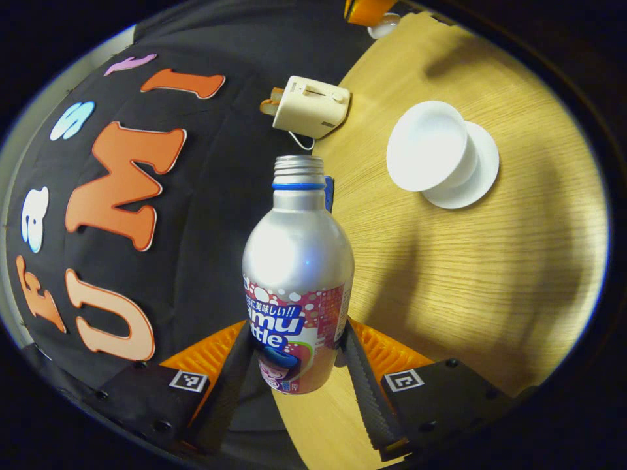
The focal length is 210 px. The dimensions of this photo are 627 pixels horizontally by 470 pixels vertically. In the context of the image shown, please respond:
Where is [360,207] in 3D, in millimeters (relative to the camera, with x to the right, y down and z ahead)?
(72, -47, 314)

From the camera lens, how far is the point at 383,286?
0.722 feet

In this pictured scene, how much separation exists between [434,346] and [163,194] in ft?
1.97

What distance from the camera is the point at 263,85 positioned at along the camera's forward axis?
0.46 meters

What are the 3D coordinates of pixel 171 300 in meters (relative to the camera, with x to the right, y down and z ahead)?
(-0.352, 0.188, 0.412)

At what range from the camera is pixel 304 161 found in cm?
9.1

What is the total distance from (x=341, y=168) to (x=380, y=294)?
0.29 m

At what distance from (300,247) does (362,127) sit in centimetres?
36.2

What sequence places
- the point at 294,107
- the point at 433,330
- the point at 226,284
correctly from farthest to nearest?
1. the point at 226,284
2. the point at 294,107
3. the point at 433,330

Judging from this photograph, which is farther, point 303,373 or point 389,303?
point 389,303

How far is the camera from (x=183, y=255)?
0.44 meters

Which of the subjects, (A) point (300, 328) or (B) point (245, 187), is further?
(B) point (245, 187)

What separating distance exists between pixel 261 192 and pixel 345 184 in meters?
0.25

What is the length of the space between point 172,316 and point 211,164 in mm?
463

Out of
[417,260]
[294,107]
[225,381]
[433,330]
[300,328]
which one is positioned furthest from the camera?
[294,107]

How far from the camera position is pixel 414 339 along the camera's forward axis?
0.502 feet

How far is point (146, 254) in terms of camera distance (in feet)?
1.29

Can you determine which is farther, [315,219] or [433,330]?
[433,330]

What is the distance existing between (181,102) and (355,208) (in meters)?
0.59

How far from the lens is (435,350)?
0.13 metres

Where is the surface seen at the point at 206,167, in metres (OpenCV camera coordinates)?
(-0.271, -0.200, 0.459)

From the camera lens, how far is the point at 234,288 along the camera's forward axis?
491mm

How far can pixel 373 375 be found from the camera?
0.07 meters
